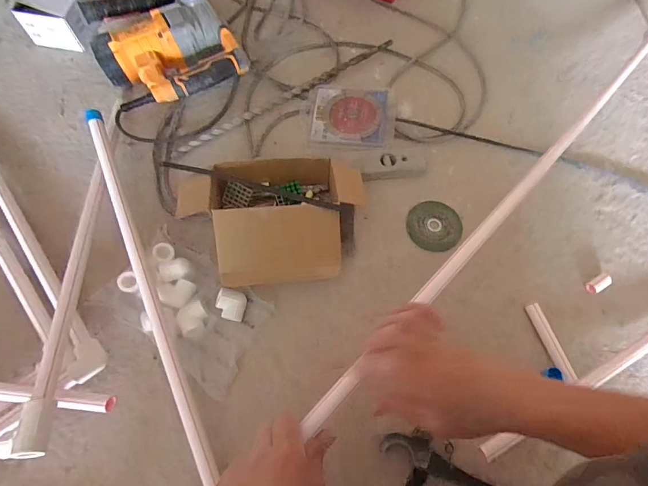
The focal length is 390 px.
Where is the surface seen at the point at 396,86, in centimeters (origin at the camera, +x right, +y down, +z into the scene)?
(14.7, -31.2, 76.5)

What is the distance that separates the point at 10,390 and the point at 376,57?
79.3cm

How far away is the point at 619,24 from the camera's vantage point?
0.84 m

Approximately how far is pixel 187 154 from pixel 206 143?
37mm

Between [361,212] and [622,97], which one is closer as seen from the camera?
[361,212]

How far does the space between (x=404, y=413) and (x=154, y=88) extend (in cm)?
64.3

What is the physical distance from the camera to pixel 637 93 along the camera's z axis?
76.1 cm

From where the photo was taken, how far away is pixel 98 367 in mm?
549

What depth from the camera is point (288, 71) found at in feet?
2.56

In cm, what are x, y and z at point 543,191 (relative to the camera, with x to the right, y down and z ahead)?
(38.7, -9.1, 64.9)

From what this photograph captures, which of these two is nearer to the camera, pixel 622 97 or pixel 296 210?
pixel 296 210

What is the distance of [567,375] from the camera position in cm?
52.7

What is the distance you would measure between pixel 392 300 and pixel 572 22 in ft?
2.70

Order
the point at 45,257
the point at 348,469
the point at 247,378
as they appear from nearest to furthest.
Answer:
the point at 348,469, the point at 247,378, the point at 45,257

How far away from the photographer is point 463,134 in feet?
2.32

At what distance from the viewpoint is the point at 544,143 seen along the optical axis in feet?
2.27

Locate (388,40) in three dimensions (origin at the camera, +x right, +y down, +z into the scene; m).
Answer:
(0.140, -0.429, 0.817)

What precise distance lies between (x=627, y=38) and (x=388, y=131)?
2.064ft

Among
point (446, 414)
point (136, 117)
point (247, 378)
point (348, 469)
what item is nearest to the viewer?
point (446, 414)

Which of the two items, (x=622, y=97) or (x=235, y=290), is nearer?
(x=235, y=290)

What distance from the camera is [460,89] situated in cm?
75.6

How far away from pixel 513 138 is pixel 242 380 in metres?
0.63

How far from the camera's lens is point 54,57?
0.82 m
